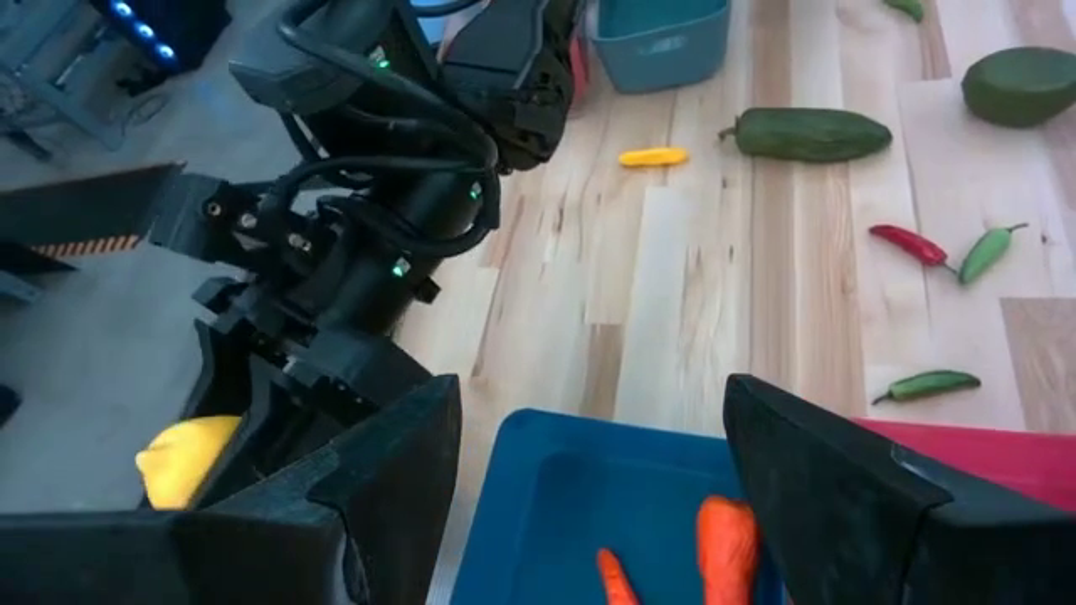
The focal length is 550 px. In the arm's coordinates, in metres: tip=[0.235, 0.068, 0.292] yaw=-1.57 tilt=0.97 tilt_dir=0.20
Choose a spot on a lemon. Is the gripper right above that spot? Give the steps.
Lemon: pixel (187, 457)
Going straight down, the gripper lands at: (695, 585)
Offset right in the picture ≈ -0.187 m
Offset up in the picture ≈ 0.029 m
Picture right, in the arm's axes = (cos(yaw), sin(yaw)) = (cos(-1.57), sin(-1.57)) = (0.001, -1.000)
Picture up, in the arm's axes = (-sin(yaw), cos(yaw)) = (1.000, 0.001)
Move = offset right · picture right + offset up · picture up = -0.187 · (0.001, -1.000) + 0.029 · (1.000, 0.001) = (0.029, 0.187) m
Goal = tip + move = (0.235, 0.068) + (0.029, 0.187) = (0.264, 0.255) m
Length of the move = √(0.029² + 0.187²) = 0.189 m
Lined up (within 0.02 m)? 0.189 ≥ 0.02, so no
